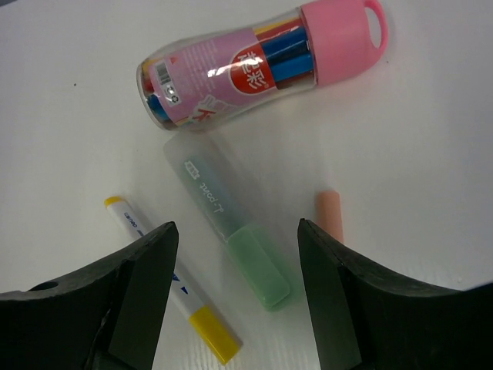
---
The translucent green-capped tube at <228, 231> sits 17 cm from the camera.
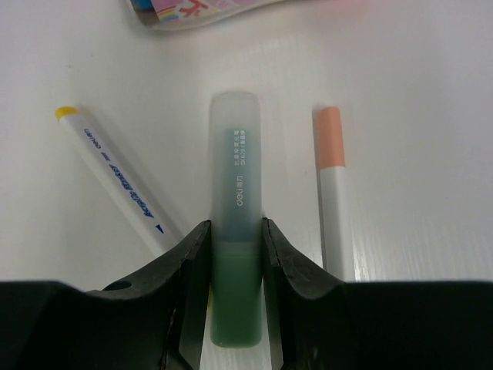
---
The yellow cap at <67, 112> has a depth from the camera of 15 cm.
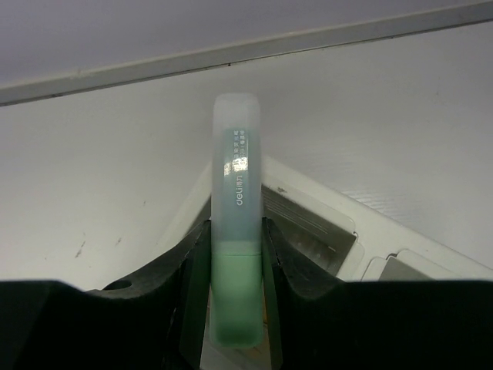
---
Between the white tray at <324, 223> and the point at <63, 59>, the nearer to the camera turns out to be the white tray at <324, 223>.
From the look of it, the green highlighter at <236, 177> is 14 cm from the camera.
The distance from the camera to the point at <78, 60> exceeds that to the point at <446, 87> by 8 cm.
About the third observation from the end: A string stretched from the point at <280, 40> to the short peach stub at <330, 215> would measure 9 cm.
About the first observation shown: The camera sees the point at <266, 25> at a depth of 15 cm.
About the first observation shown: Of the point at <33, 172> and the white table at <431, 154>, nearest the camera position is the white table at <431, 154>.
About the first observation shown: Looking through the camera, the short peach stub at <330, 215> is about 16 cm away.
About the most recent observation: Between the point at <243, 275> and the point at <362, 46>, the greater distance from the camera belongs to the point at <362, 46>.
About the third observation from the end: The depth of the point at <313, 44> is 15 cm.
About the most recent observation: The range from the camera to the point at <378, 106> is 29 cm.
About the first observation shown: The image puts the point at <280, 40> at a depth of 15 cm.
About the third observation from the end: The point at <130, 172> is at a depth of 20 cm.
